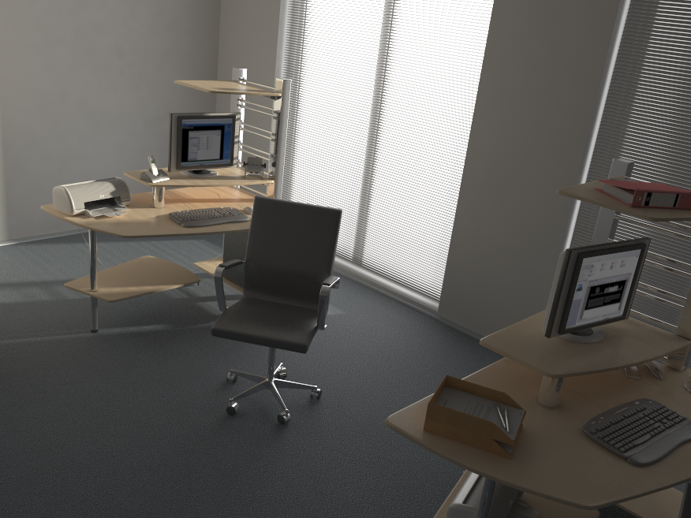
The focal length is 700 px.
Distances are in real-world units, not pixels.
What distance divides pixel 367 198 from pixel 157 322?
75.3 inches

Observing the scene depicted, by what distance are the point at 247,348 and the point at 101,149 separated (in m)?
2.52

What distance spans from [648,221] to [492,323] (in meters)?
1.24

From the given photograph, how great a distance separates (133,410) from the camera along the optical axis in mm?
3601

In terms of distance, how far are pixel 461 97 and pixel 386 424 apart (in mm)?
2893

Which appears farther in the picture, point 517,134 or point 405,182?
point 405,182

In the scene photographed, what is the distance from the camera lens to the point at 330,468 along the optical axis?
334 cm

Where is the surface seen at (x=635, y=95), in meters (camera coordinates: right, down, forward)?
(1.62, -0.92, 3.95)

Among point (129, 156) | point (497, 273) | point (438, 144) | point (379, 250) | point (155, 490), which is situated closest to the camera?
point (155, 490)

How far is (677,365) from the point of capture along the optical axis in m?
3.12

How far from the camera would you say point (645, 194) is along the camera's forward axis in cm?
272

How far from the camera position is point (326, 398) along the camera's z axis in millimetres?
3925

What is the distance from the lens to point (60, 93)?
5440mm

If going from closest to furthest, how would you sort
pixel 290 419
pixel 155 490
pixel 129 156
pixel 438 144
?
pixel 155 490 → pixel 290 419 → pixel 438 144 → pixel 129 156

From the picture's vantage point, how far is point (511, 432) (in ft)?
7.75

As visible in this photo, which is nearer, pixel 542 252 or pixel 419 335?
pixel 542 252

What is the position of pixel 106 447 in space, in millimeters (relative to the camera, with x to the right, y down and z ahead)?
(-1137, 896, 3292)

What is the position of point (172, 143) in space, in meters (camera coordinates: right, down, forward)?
(-1.10, -0.74, 4.45)

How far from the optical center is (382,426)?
374 cm

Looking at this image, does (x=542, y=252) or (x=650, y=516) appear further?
(x=542, y=252)

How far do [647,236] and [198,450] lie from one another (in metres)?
2.75

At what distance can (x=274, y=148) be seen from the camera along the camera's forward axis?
4.75 meters

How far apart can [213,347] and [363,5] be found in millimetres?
2733
